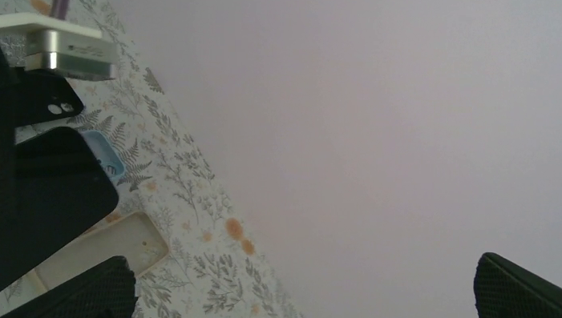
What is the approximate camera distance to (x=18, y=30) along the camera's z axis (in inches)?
7.76

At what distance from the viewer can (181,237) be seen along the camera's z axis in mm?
515

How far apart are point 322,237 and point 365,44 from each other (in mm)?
314

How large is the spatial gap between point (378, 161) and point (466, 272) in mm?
206

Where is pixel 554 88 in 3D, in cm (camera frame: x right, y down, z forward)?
(33.4, -8.6, 39.7)

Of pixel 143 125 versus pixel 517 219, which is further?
pixel 143 125

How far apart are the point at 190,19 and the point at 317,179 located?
0.350 metres

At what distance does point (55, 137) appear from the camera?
24.5cm

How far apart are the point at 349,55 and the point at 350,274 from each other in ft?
1.152

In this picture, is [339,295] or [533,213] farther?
[339,295]

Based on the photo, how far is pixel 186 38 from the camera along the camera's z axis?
608 mm

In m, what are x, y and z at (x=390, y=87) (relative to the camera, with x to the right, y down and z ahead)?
(0.155, -0.101, 0.479)

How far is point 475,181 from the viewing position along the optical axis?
45.6 cm

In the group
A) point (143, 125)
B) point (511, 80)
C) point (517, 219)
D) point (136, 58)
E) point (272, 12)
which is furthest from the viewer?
point (136, 58)

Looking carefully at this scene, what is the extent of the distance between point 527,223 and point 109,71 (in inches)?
20.05

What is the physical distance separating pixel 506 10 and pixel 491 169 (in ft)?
0.663

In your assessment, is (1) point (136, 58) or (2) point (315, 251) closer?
(2) point (315, 251)

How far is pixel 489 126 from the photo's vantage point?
0.436 metres

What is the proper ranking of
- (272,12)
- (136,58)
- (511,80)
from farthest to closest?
(136,58), (272,12), (511,80)

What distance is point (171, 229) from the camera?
1.677ft

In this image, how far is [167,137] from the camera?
1.963 ft

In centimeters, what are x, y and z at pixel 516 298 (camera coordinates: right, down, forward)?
(5.3, 3.1, 7.4)

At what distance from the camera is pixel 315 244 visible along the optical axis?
58.6 cm
